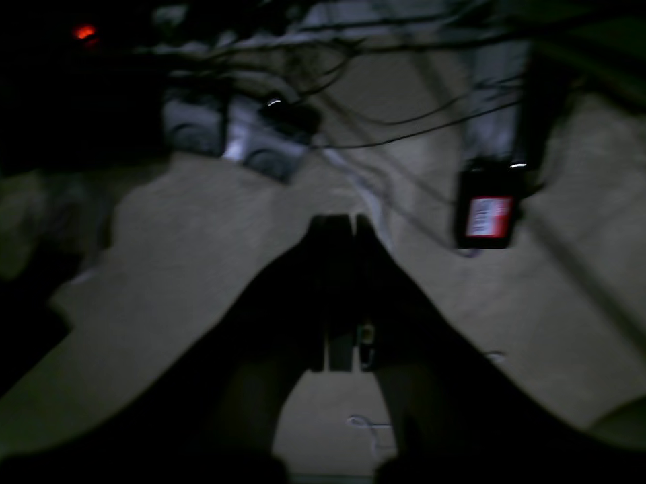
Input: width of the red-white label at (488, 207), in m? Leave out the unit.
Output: 0.062
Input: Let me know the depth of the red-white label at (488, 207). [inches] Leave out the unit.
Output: 22.6
